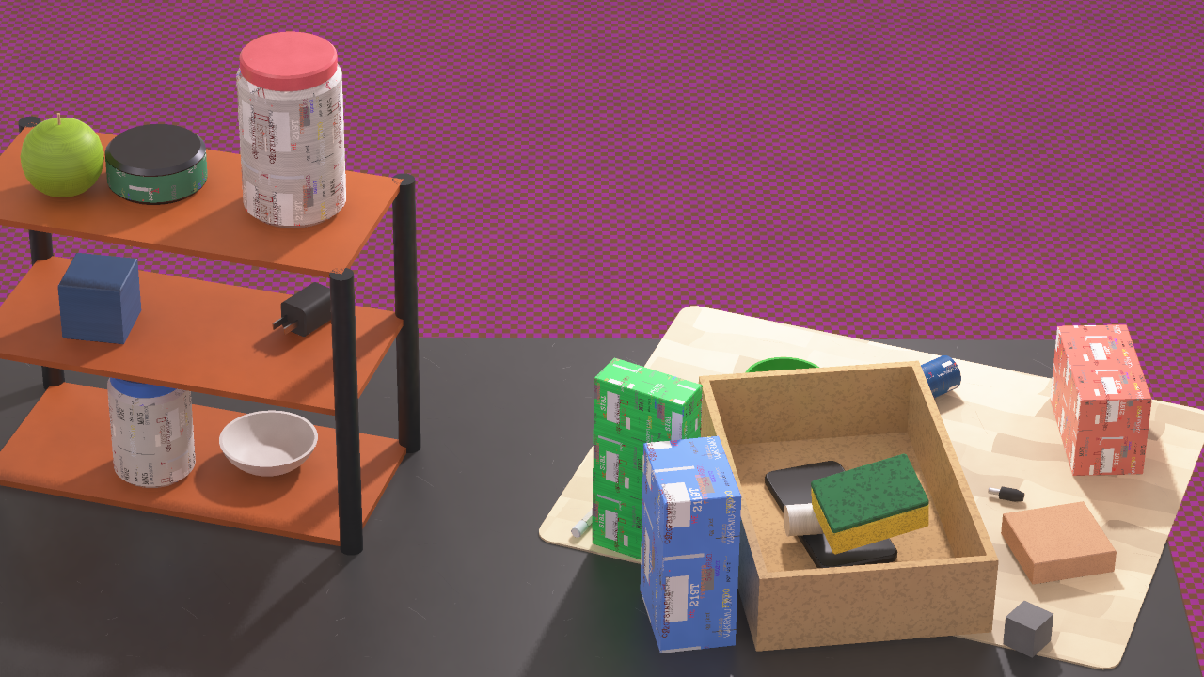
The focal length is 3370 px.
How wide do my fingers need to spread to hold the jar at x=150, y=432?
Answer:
roughly 0.07 metres
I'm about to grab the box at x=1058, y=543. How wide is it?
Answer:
roughly 0.08 metres
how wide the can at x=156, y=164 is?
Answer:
roughly 0.08 metres
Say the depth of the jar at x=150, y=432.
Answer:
roughly 2.93 metres
